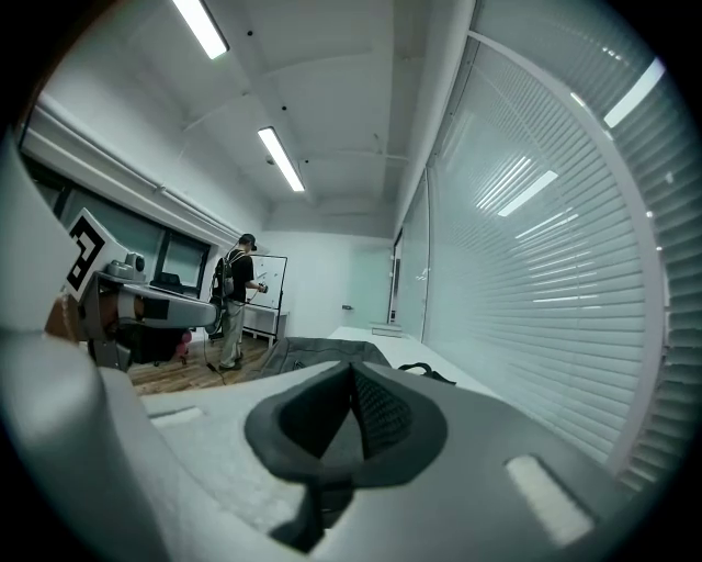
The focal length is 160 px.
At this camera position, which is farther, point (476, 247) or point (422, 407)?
point (476, 247)

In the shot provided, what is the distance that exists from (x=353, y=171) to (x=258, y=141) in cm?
185.9

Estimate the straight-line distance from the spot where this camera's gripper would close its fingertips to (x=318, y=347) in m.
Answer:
0.411

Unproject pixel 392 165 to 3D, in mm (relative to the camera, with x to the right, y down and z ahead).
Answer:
(678, -1957, 2470)

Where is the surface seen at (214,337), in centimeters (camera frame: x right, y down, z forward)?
(-272.6, 114.3, 262.9)

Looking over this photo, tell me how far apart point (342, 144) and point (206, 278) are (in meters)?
3.583

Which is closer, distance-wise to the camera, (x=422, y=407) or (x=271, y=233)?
(x=422, y=407)

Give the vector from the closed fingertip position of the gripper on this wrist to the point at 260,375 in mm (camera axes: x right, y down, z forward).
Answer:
(-193, 157, 199)

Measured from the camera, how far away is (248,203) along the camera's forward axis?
10.628ft

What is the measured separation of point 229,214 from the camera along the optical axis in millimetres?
2816

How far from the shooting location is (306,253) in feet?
11.955

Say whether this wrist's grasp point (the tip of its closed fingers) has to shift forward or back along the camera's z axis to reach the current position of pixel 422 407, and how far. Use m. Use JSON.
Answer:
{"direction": "back", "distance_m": 0.059}

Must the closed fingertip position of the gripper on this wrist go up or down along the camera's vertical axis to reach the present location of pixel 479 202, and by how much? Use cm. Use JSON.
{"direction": "up", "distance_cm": 38.5}

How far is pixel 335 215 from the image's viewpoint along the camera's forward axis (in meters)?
3.736

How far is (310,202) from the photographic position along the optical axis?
3643 millimetres

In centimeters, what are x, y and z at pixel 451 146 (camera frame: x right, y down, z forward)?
(63.6, -85.7, 80.3)

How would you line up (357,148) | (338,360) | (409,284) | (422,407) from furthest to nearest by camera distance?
(357,148) > (409,284) > (338,360) > (422,407)

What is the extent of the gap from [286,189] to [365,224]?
6.699ft

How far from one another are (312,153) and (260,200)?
1.900 meters

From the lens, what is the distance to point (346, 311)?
3.351 meters

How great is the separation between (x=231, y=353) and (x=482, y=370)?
2535mm

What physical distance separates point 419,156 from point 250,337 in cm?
452.0

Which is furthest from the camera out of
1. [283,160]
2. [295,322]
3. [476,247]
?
[295,322]

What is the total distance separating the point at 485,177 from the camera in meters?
0.513

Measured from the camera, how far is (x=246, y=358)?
2270 mm

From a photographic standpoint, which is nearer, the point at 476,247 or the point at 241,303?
the point at 476,247

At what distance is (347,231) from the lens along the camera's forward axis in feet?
11.942
